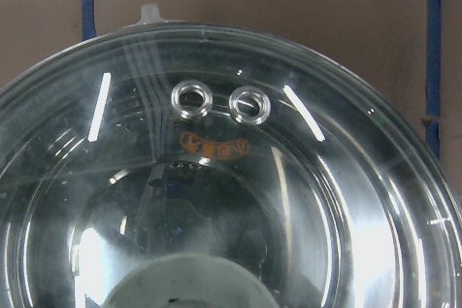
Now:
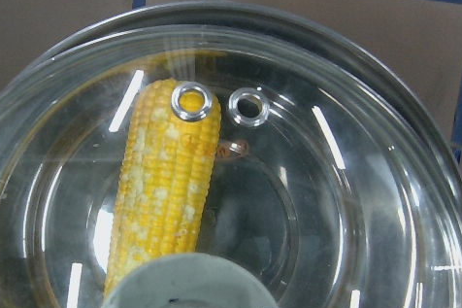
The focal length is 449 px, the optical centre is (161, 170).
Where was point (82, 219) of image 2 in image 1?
[63, 261]
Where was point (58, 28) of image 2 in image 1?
[11, 67]
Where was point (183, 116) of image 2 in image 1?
moved
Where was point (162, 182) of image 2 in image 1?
moved
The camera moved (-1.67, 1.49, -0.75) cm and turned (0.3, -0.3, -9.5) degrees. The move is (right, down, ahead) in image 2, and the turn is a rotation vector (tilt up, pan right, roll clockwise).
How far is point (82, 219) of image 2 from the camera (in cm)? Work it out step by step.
In image 1: (63, 261)
Lens distortion: small
Without the rotation = (63, 261) rotated by (-0.3, 0.3, 9.5) degrees = (51, 246)
Parallax in x = 51 - 82 = -31 px
Pixels from centre = 51 - 161 = -110 px
Depth = (focal length × move right - pixels from centre × move ahead) / parallax = (449 × (-1.67) - (-110) × (-0.75)) / (-31) = (-749.83 - 82.5) / (-31) = -832.33 / (-31) = 26.8 cm
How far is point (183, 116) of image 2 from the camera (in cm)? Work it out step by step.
In image 1: it moved, so can't triangulate
Estimated depth ≈ 22.3 cm
